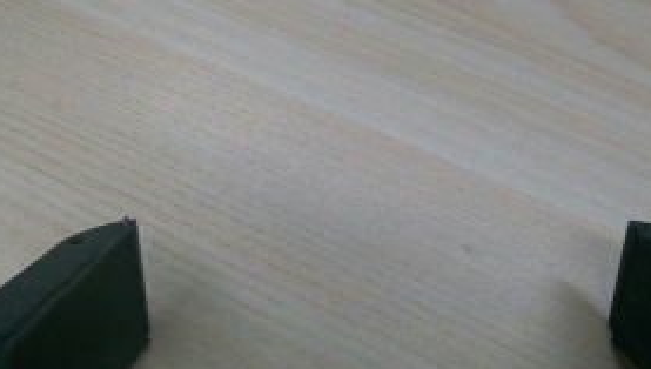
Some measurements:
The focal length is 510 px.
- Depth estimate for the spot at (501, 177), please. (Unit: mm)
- Roughly 115mm from the viewpoint.
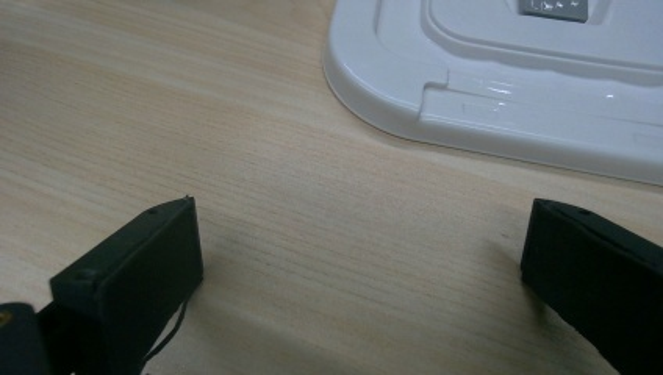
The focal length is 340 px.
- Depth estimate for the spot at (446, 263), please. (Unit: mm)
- Roughly 100mm from the viewpoint.
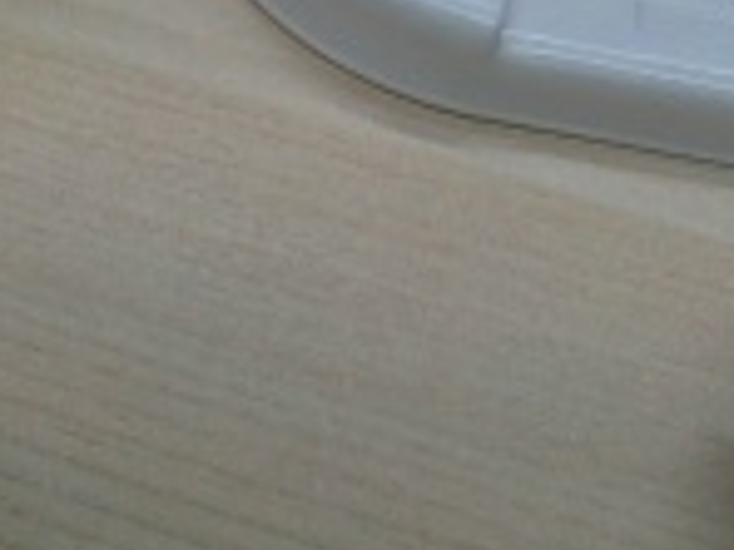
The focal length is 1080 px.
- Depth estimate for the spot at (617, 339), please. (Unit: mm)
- Roughly 112mm from the viewpoint.
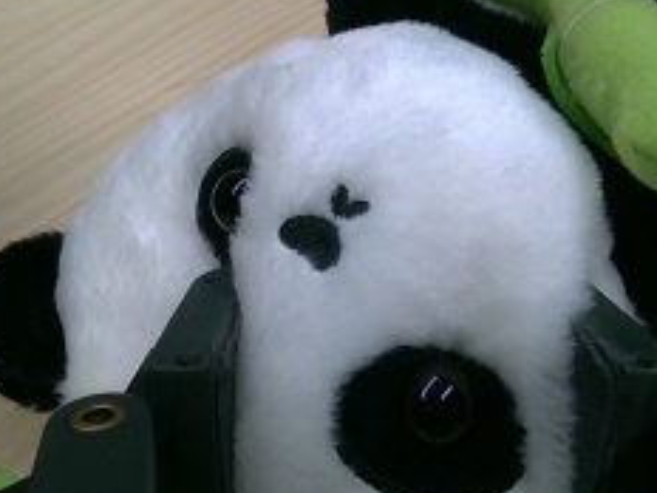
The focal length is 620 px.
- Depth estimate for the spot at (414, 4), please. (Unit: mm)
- Roughly 105mm from the viewpoint.
